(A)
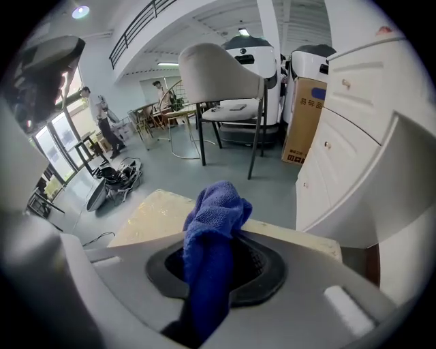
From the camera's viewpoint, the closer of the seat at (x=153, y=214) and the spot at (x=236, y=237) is the spot at (x=236, y=237).
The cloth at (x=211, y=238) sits 7.3 centimetres from the camera.
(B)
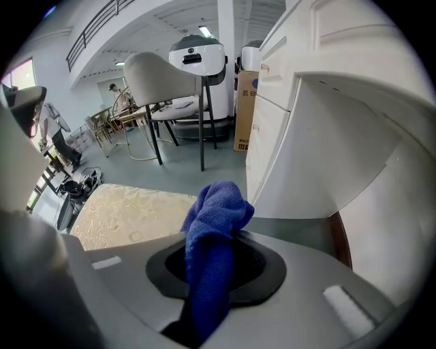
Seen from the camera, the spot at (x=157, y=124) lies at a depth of 126.8 centimetres.
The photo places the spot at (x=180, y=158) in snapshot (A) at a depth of 112.8 centimetres.
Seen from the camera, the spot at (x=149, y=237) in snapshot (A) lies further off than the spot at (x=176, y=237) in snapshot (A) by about 3.9 centimetres.
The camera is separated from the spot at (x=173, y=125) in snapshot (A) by 246.8 centimetres.
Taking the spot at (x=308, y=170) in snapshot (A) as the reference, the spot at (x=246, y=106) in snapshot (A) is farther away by 20.6 centimetres.
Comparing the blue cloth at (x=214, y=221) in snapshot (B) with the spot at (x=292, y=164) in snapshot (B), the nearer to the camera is the blue cloth at (x=214, y=221) in snapshot (B).
